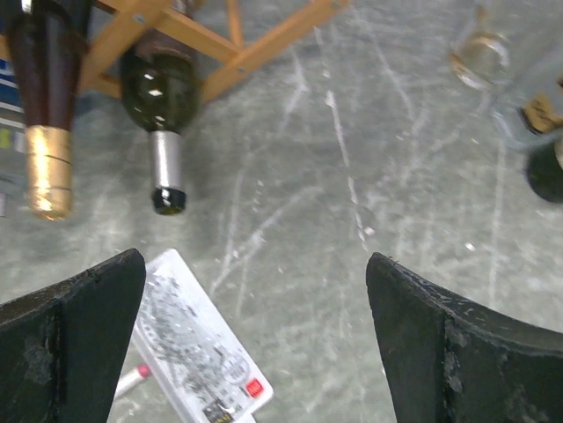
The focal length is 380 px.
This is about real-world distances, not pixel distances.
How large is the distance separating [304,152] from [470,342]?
0.373 m

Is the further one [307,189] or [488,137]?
[488,137]

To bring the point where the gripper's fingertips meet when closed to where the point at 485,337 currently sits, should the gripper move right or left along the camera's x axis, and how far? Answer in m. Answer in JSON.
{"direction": "right", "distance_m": 0.048}

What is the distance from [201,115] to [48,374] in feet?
1.259

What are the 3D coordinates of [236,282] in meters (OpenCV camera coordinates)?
(-0.046, 0.072, 0.383)

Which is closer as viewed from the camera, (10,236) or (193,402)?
(193,402)

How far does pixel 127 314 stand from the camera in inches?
5.14

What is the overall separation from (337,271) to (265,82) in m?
0.239

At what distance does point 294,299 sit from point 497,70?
386 mm

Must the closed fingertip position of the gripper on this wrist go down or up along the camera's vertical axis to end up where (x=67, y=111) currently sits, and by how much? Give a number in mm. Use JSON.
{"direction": "up", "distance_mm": 93}

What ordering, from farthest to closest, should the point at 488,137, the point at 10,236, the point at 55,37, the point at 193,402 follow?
the point at 488,137 > the point at 10,236 > the point at 193,402 > the point at 55,37

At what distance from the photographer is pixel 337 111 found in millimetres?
454

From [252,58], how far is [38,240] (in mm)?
281

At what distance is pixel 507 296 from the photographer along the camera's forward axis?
40.4 centimetres

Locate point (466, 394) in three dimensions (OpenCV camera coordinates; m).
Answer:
(0.036, 0.035, 0.073)

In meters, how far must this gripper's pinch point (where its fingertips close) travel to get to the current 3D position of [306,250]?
0.254

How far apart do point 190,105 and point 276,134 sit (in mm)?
120

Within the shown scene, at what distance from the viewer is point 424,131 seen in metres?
0.456

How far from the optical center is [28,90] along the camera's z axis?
0.878 ft

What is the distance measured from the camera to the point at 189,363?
353mm

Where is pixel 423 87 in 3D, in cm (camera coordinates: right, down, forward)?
(17.6, -15.3, 47.5)

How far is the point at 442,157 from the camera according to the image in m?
0.448

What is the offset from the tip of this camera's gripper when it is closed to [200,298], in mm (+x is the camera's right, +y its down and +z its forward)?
(-70, 67, 223)

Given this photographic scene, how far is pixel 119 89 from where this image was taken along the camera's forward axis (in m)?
0.368

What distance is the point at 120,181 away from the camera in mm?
404

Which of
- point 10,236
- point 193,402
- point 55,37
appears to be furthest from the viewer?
point 10,236

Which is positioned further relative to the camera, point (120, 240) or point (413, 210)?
point (413, 210)
